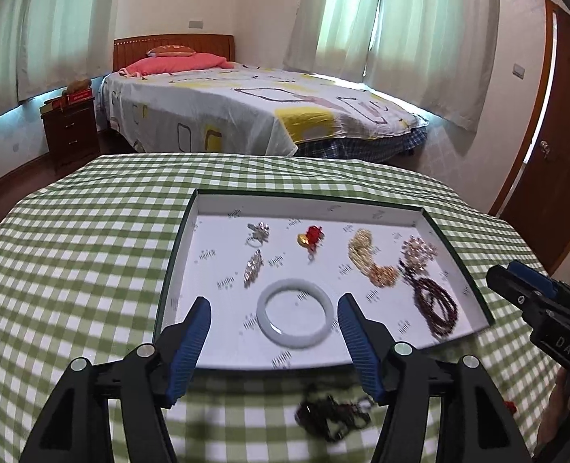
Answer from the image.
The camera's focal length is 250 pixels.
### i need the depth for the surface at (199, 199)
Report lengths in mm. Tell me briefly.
The z-distance from the camera to the surface at (199, 199) is 292 mm.

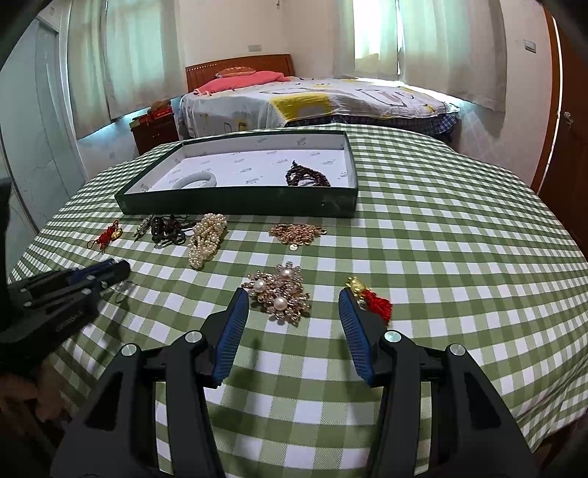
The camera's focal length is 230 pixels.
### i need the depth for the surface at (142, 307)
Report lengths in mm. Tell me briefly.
The z-distance from the camera to the surface at (142, 307) is 155 mm.

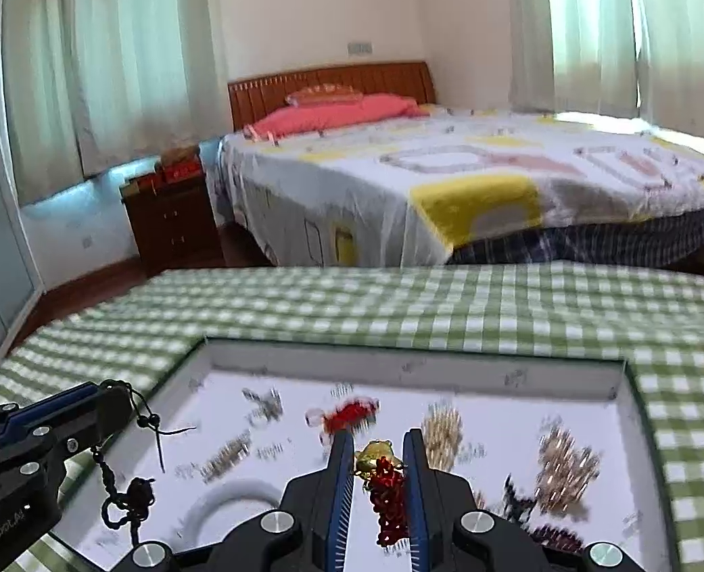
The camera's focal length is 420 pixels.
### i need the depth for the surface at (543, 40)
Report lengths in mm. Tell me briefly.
The z-distance from the camera to the surface at (543, 40) is 1595 mm.

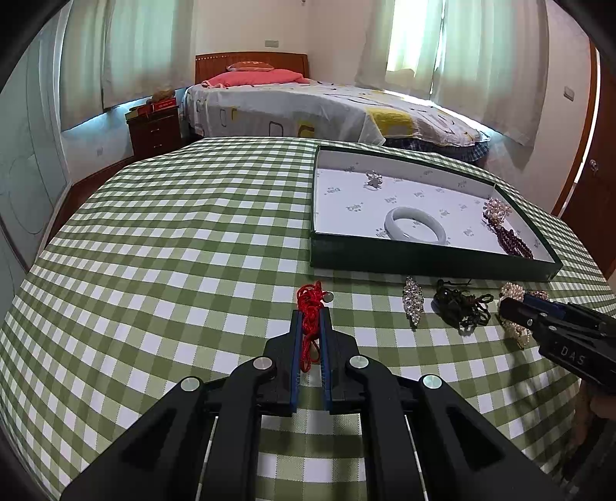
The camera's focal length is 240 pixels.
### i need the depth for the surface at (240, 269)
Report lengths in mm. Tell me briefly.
The z-distance from the camera to the surface at (240, 269) is 182 mm.

